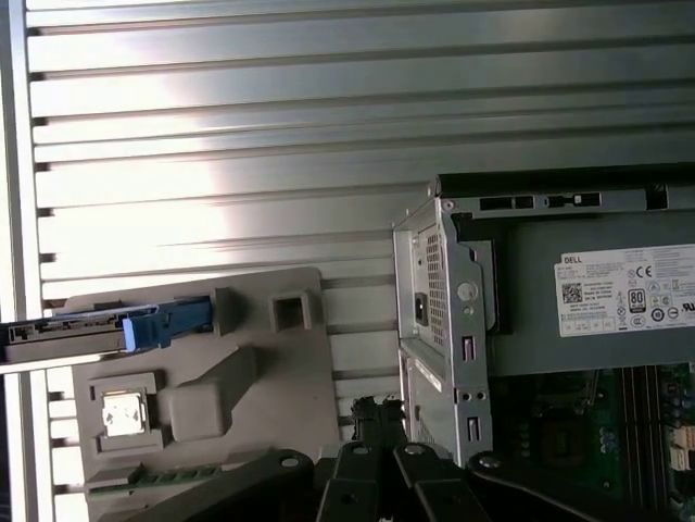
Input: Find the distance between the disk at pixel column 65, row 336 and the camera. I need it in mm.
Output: 215 millimeters
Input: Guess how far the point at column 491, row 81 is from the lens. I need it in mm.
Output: 379 millimeters
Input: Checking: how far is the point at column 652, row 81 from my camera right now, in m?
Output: 0.381 meters
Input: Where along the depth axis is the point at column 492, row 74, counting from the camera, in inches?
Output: 14.9 inches
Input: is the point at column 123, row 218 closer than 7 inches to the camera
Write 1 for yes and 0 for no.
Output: 0
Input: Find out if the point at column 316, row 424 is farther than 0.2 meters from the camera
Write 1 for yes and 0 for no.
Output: 1
